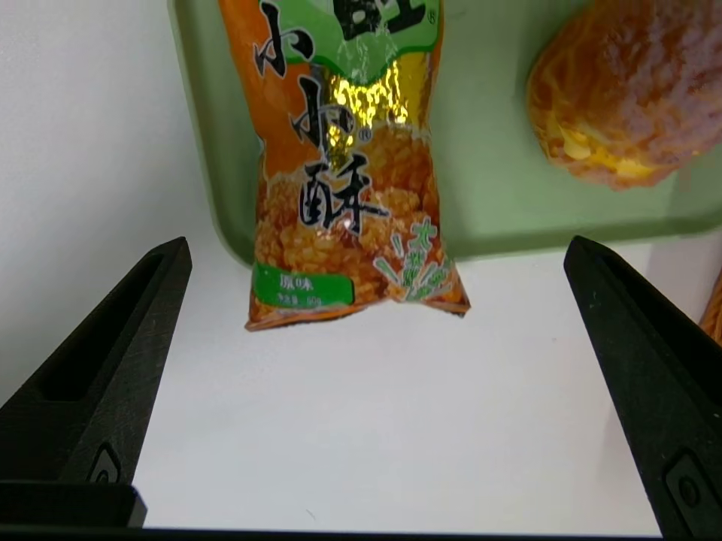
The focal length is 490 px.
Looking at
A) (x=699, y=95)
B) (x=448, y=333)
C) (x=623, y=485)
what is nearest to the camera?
(x=699, y=95)

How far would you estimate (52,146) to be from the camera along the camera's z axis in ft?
0.672

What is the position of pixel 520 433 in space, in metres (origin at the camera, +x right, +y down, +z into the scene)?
(0.104, 0.107, 0.324)

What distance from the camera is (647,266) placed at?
276mm

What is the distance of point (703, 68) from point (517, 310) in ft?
0.474

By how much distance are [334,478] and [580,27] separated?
0.930 feet

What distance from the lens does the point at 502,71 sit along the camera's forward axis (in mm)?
216

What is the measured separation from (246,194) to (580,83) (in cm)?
14.5

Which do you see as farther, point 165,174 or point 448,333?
point 448,333

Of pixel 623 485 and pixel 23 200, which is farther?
pixel 623 485

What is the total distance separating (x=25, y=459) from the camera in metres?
0.061

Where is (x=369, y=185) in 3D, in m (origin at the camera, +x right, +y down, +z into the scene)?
(0.003, -0.029, 0.170)

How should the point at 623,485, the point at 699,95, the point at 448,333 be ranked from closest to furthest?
the point at 699,95 < the point at 448,333 < the point at 623,485

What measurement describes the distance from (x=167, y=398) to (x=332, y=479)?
0.403ft

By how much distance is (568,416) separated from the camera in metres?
0.323

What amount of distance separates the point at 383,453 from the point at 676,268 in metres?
0.203

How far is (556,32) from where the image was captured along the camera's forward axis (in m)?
0.212

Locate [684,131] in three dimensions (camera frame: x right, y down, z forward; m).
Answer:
(0.115, -0.050, 0.180)

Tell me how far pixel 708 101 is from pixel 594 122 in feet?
0.116

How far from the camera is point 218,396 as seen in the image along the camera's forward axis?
0.277 metres

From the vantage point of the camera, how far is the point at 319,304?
19.4 centimetres

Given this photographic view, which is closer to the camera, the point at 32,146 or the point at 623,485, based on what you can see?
the point at 32,146

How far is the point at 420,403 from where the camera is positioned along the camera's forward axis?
301 mm
